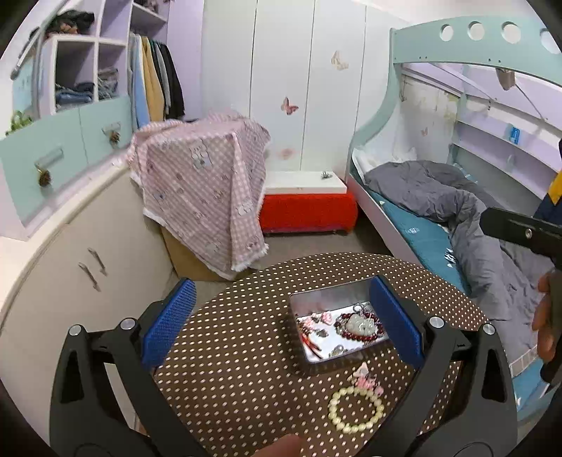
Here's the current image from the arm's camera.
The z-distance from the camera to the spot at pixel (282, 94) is 1.33 m.
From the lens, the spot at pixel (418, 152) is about 1.61 m away.
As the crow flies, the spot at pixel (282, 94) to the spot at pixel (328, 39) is 0.55 m.
